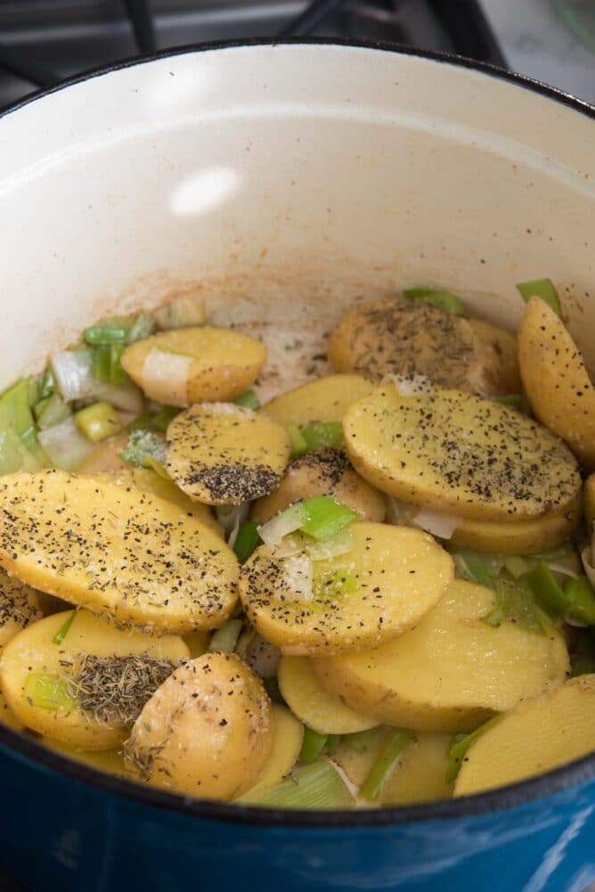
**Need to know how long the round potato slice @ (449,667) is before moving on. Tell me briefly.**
My estimate is 7.3cm.

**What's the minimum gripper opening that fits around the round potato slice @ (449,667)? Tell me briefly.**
Roughly 4.3cm.

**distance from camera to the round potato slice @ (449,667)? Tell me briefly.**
The round potato slice @ (449,667) sits about 46.1cm away.

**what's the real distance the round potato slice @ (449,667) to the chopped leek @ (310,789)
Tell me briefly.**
About 5.5cm, straight-line.

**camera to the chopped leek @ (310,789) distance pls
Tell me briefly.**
Roughly 45.8cm from the viewpoint.

